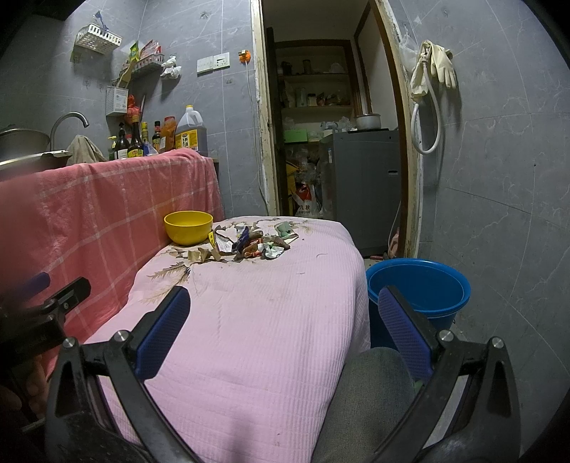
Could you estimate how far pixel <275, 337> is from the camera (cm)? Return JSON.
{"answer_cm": 23.4}
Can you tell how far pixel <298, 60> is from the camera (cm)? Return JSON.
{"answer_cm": 185.0}
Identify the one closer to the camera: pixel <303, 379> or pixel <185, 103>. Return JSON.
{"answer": "pixel <303, 379>"}
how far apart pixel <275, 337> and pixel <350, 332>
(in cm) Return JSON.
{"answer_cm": 10.1}
